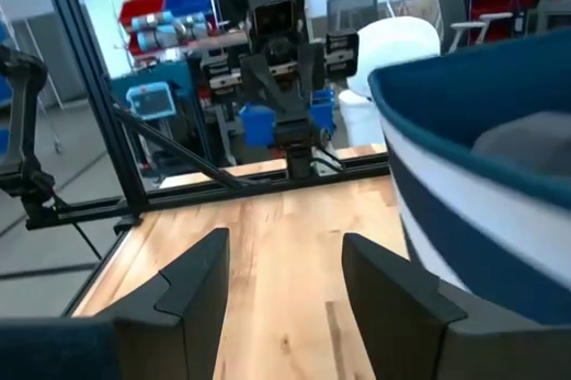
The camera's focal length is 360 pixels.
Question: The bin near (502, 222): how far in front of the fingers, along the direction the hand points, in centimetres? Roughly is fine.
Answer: 4

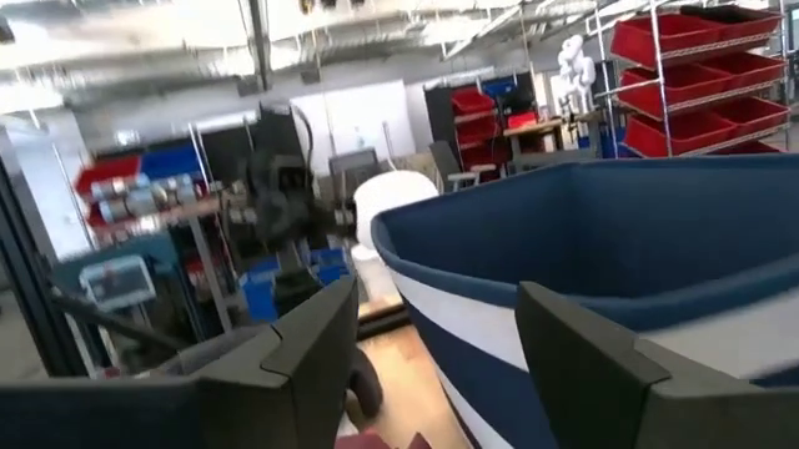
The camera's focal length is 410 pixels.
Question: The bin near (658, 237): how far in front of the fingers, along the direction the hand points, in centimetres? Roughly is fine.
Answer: 27

